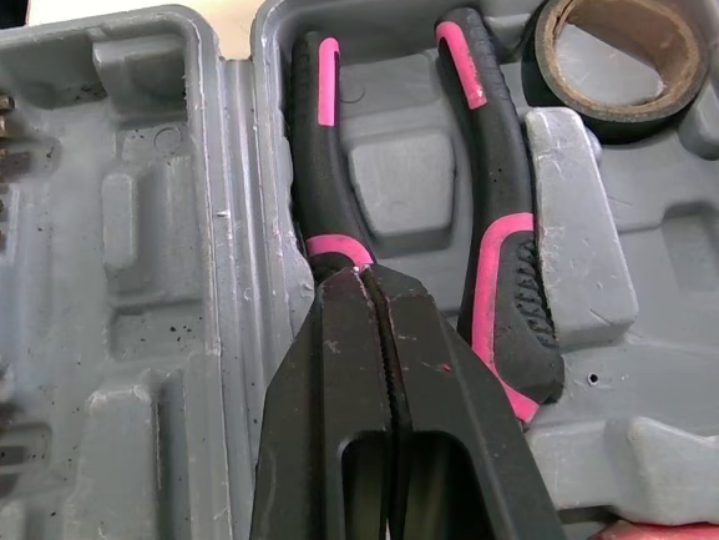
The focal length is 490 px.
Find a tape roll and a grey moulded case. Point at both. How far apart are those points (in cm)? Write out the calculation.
Tape roll: at (626, 16), depth ≈ 12.4 cm
Grey moulded case: at (136, 309), depth ≈ 11.8 cm
Offset across the image ≈ 14.2 cm
Depth offset = 12.4 − 11.8 = 0.6 cm
Straight-line distance = √(offset across the image² + depth offset²) = √(14.2² + 0.6²) = 14.2 cm
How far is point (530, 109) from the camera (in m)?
0.121
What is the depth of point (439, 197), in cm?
11.9
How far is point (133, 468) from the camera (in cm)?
10.2
